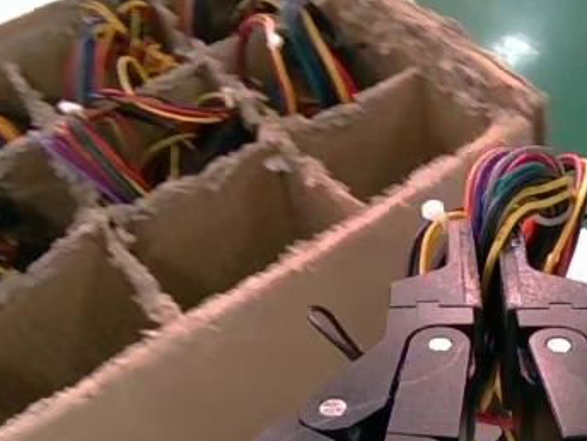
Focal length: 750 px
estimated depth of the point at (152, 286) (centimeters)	35
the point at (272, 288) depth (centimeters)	31
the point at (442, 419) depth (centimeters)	10
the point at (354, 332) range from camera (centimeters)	34
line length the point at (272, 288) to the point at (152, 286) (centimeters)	6
